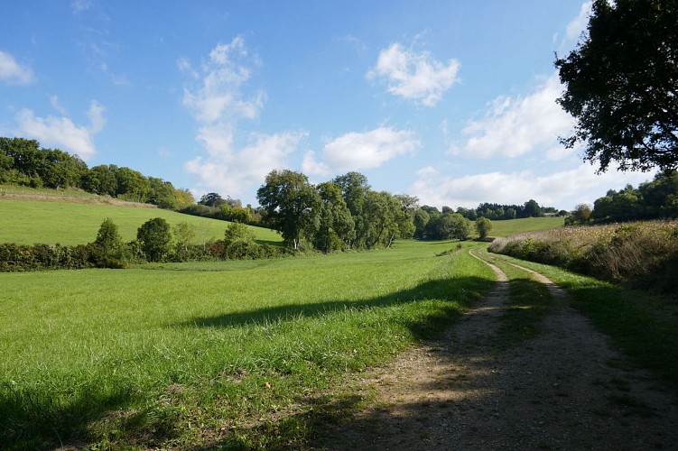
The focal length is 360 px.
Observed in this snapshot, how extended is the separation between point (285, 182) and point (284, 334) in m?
68.9

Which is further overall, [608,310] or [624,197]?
[624,197]

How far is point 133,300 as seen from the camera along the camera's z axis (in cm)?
2056

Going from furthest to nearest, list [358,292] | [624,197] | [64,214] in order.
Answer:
[64,214], [624,197], [358,292]

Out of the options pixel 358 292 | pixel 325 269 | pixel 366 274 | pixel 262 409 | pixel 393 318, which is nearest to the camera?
pixel 262 409

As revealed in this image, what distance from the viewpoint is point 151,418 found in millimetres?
4219

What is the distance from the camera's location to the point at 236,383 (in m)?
5.14

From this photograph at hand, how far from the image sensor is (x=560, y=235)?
30500 mm

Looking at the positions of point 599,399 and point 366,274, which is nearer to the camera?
point 599,399

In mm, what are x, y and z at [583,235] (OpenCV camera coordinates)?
(17618, 748, 25594)

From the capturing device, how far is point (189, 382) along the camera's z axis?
5.09m

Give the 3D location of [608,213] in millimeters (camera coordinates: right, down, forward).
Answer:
(38794, -1757, 51250)

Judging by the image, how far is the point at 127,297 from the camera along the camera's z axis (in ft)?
71.6

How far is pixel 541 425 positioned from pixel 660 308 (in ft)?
30.3

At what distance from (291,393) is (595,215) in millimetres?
66523

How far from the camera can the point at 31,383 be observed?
5.16 meters

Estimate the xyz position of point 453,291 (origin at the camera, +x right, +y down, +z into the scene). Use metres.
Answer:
(4.51, 2.61, 13.97)

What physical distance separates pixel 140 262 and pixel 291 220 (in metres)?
29.6

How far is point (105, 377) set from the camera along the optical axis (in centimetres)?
520

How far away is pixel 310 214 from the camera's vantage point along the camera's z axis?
73.6 metres

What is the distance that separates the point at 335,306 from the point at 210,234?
2198 inches

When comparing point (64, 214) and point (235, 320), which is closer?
point (235, 320)

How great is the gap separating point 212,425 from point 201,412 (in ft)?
0.89
